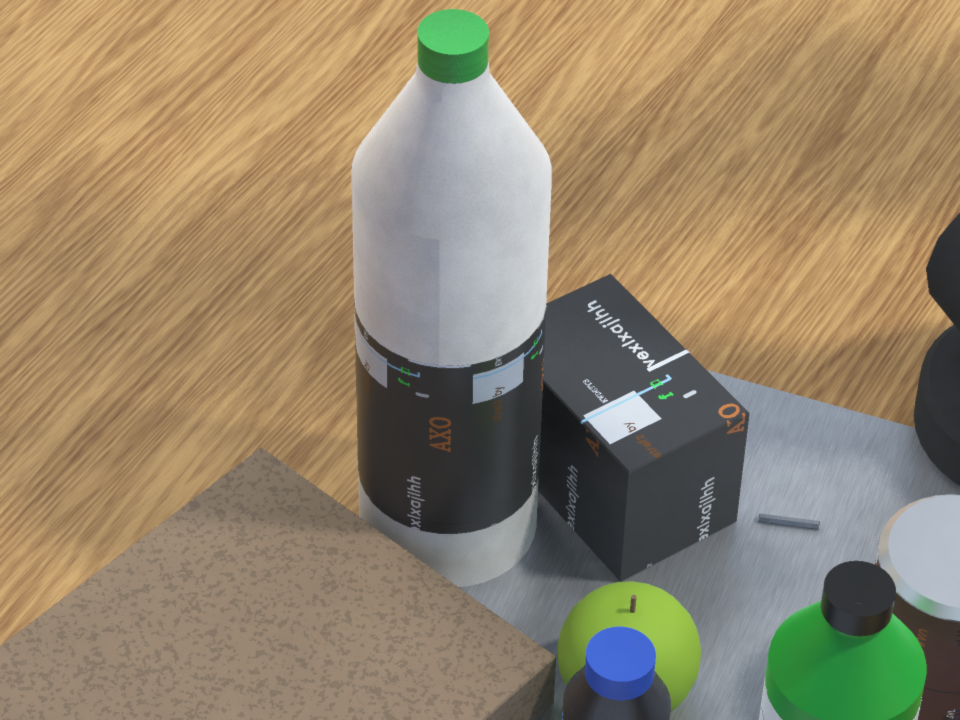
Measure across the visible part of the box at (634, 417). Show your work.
Actual size ~ 10.6 cm
Endpoints: (546, 498), (697, 361)
Apparent size = sqrt((697 - 546)**2 + (498 - 361)**2) = 204 px
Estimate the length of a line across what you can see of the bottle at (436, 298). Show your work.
Actual size ~ 8.6 cm
Endpoints: (354, 298), (545, 298)
Apparent size = 545 - 354 = 191 px
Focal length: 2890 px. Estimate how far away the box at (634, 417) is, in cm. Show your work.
Distance from the camera = focal length * actual size / apparent size = 2890 * 10.6 / 204 = 150.2 cm
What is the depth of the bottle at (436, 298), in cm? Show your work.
Distance from the camera = focal length * actual size / apparent size = 2890 * 8.6 / 191 = 130.1 cm
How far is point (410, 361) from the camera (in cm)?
129.6
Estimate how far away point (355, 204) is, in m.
1.26
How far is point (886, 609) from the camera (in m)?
1.19
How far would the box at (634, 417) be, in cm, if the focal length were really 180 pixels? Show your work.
Distance from the camera = focal length * actual size / apparent size = 180 * 10.6 / 204 = 9.4 cm
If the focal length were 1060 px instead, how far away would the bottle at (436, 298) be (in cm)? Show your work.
Distance from the camera = focal length * actual size / apparent size = 1060 * 8.6 / 191 = 47.7 cm
